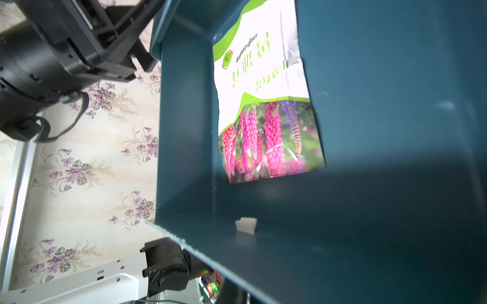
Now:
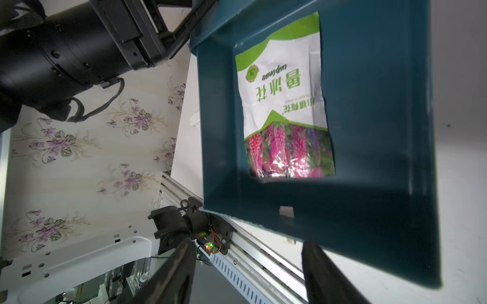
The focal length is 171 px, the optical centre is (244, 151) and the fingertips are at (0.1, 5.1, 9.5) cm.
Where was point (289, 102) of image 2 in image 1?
[261, 76]
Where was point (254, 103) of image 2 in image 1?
[229, 92]
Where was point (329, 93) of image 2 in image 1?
[310, 51]
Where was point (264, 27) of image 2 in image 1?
[238, 5]
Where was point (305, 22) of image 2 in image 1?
out of view
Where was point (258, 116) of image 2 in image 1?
[231, 105]
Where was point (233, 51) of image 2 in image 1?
[212, 45]
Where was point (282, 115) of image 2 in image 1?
[253, 95]
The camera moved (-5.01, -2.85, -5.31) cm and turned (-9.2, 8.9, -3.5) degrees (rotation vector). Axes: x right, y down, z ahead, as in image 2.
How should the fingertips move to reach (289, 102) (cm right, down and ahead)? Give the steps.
Match in image 1: (261, 76)
Lens distortion: small
Without the rotation = (261, 76) rotated by (9.2, -8.9, 3.5) degrees = (240, 41)
Disparity in y = 41 - 102 = -61 px
Pixels from centre = 41 - 151 = -110 px
Depth = (focal length × move down - pixels from centre × move ahead) / disparity = (171 × (-2.85) - (-110) × (-5.31)) / (-61) = (-487.35 - 584.1) / (-61) = -1071.45 / (-61) = 17.6 cm
Right of the camera ≈ 4.7 cm
Down from the camera ≈ -4.6 cm
From the fingertips = (right, down, depth) - fingertips = (4.7, -4.6, 17.6) - (0.1, 5.1, 9.5) = (4.6, -9.7, 8.1) cm
Between the fingers? no
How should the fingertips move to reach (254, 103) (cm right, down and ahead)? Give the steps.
Match in image 1: (229, 92)
Lens distortion: small
Without the rotation = (229, 92) rotated by (9.2, -8.9, 3.5) degrees = (204, 55)
Disparity in x = 204 - 254 = -50 px
Pixels from centre = 204 - 244 = -40 px
Depth = (focal length × move right - pixels from centre × move ahead) / disparity = (171 × (-5.01) - (-40) × (-5.31)) / (-50) = (-856.71 - 212.4) / (-50) = -1069.11 / (-50) = 21.4 cm
Right of the camera ≈ 1.3 cm
Down from the camera ≈ -5.5 cm
From the fingertips = (right, down, depth) - fingertips = (1.3, -5.5, 21.4) - (0.1, 5.1, 9.5) = (1.2, -10.6, 11.9) cm
Between the fingers? no
